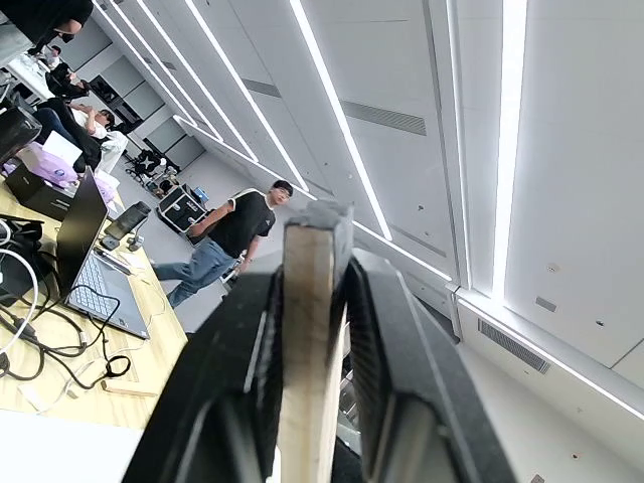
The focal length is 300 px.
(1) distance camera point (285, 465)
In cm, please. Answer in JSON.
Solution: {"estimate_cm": 9.6}
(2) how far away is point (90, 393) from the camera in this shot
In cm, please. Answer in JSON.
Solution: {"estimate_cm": 53.6}
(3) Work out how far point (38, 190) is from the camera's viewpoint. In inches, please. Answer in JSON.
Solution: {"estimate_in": 34.9}
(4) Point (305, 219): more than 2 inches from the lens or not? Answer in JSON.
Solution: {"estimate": true}
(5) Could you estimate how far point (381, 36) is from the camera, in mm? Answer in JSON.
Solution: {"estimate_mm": 2070}
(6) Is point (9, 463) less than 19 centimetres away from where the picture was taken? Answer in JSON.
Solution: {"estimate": false}
